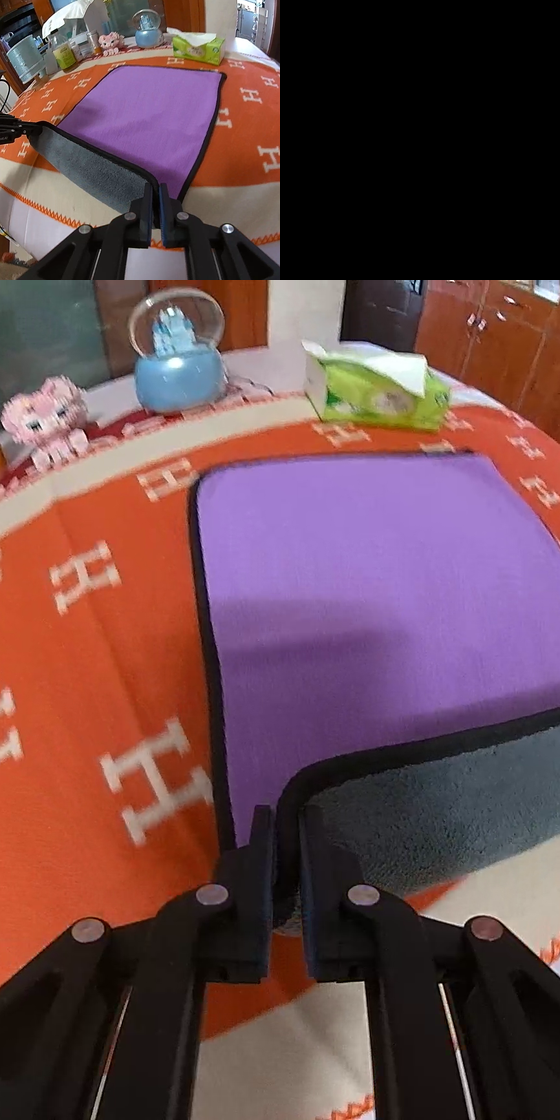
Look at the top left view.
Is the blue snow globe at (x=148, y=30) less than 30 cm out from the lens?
no

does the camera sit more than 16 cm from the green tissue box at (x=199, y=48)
yes

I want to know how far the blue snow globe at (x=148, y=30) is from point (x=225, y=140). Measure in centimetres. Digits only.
44.0

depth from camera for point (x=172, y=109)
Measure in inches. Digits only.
9.4

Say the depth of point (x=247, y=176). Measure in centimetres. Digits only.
15.1

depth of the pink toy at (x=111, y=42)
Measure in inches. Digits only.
18.4

